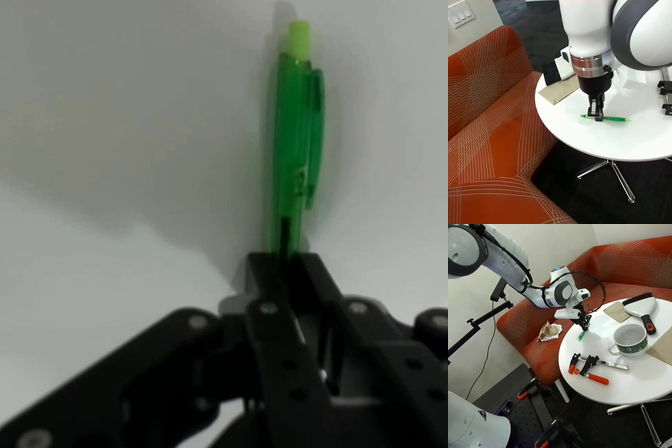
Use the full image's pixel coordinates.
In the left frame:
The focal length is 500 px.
Edge to edge, the slim green pen at x=293, y=134 spans 15 millimeters.
At full length, the slim green pen at x=293, y=134 measures close to 71 millimeters.
Looking through the camera, the slim green pen at x=293, y=134 is about 151 millimeters away.
